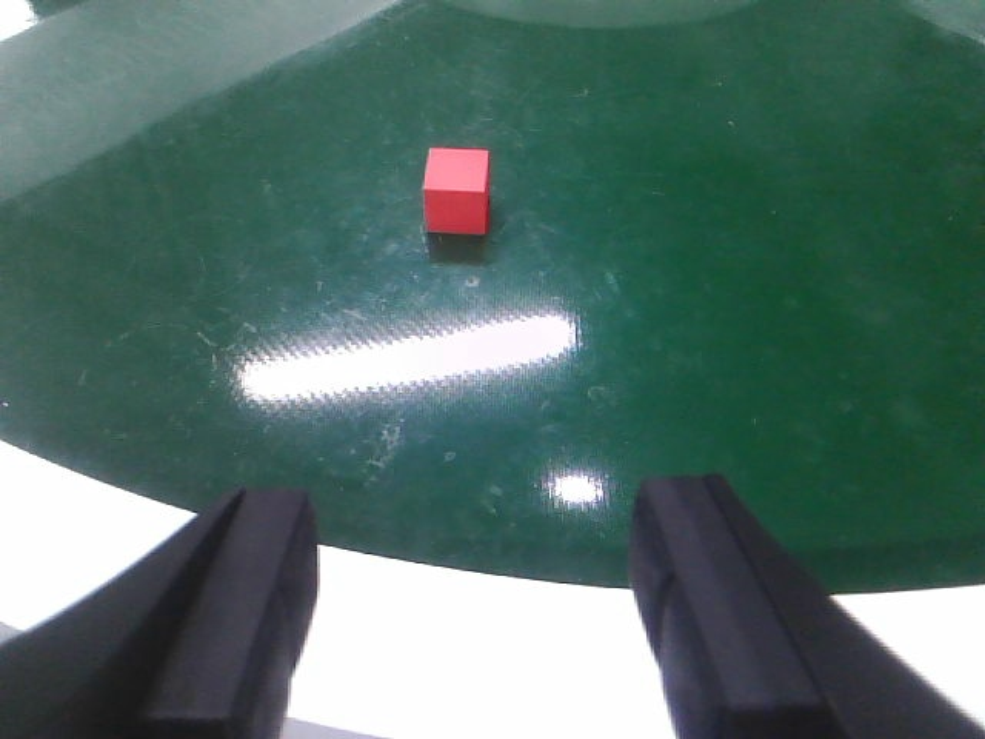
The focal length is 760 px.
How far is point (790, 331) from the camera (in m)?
0.40
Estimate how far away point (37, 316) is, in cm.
41.1
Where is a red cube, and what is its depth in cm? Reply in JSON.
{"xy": [456, 188], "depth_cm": 41.8}
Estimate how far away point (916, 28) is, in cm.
55.5
